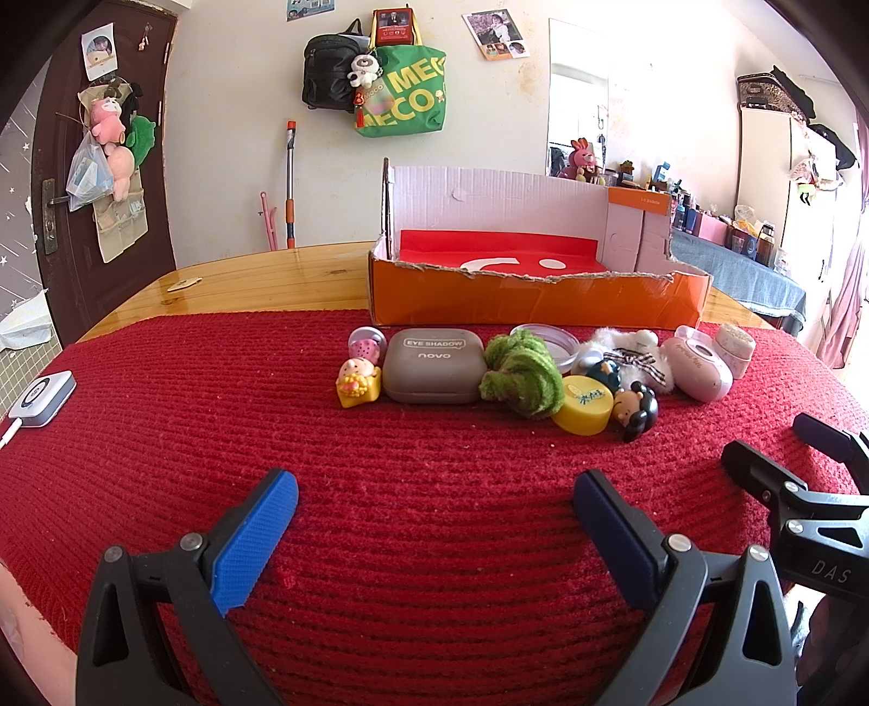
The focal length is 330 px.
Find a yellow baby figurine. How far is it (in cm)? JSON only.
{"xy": [357, 385], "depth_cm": 14.7}
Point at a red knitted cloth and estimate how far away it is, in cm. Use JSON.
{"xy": [433, 569], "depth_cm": 8.9}
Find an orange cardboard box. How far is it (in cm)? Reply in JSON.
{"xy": [647, 290], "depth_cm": 19.5}
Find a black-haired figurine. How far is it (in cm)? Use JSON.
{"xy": [635, 410], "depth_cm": 13.5}
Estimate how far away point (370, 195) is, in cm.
117.2
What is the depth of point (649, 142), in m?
1.041
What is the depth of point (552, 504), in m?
0.108
